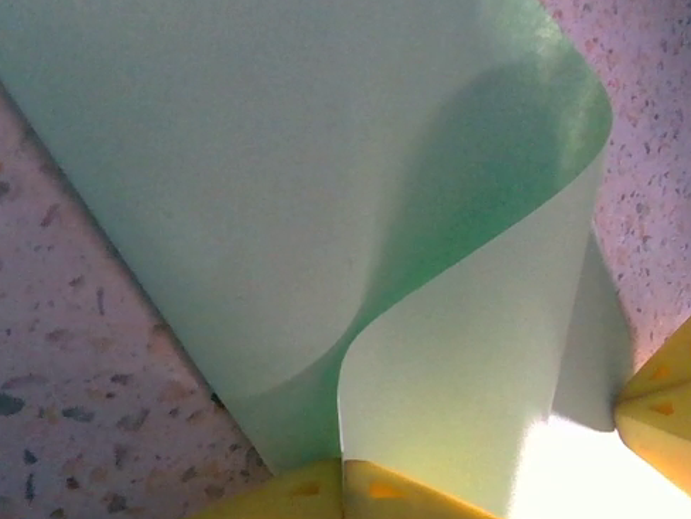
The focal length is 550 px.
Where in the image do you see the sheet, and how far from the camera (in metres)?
(279, 163), 0.085 metres

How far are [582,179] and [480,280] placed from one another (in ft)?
0.127

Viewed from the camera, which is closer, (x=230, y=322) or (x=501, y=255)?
(x=230, y=322)

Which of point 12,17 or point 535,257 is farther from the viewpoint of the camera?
point 535,257

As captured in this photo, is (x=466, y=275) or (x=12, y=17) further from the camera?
(x=466, y=275)

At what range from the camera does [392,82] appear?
0.315ft

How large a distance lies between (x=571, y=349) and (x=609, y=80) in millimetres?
66

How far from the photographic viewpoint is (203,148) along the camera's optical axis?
3.11 inches

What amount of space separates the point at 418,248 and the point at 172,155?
47 mm

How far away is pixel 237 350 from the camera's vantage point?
84mm

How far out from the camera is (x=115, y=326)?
75 millimetres

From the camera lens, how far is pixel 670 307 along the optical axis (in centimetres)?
16.2

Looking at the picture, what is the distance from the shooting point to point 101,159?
0.072m

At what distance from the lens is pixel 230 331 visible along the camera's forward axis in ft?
0.274

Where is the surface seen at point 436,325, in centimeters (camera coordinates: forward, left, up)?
(10.6, -1.8, -1.3)

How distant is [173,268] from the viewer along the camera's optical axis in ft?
0.256

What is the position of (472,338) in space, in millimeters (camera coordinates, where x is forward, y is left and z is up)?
(112, -26, -16)

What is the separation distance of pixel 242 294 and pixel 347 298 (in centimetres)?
1.9
